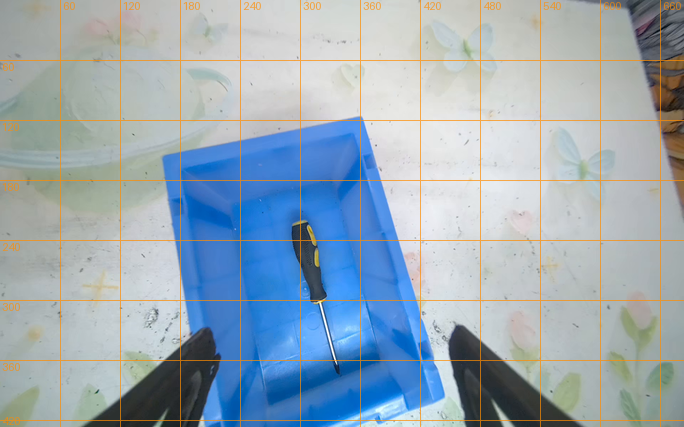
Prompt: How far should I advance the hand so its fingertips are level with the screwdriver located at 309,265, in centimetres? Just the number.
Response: 14

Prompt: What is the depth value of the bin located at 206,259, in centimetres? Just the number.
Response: 18

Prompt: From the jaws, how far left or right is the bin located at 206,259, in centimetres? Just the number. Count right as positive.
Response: -10

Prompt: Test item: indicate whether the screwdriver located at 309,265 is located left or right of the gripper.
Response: left

